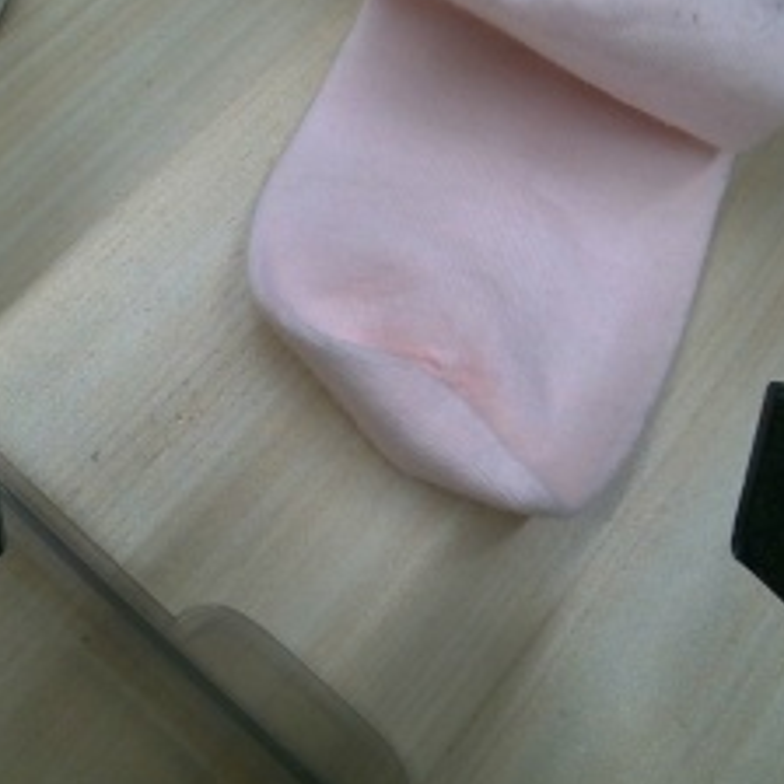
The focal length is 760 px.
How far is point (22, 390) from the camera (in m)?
0.131
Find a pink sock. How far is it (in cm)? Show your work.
Position in the image: (488, 208)
Endpoints: (326, 83), (698, 270)
Size in pixels = sqrt((698 - 326)^2 + (270 - 83)^2) = 416 px
Real size: about 8.1 cm
Distance = focal length * real size / size in pixels = 760 * 8.1 / 416 = 14.8 cm
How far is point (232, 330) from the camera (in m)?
0.136
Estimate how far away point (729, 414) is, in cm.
13.6
